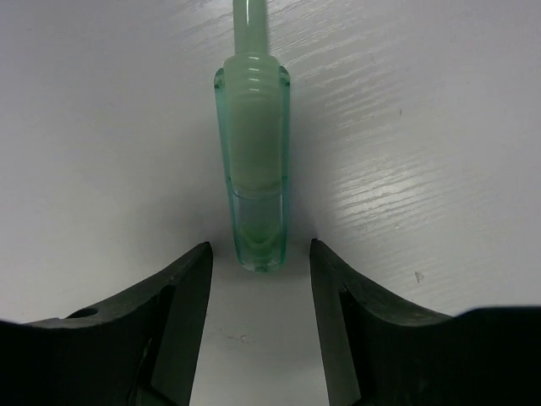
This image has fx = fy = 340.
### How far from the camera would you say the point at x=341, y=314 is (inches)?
3.2

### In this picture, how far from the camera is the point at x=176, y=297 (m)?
0.092

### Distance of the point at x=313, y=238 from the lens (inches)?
5.9

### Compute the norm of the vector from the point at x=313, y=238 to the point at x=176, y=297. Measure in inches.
2.9

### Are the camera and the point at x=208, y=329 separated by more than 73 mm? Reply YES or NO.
YES

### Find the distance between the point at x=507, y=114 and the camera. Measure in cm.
12.9

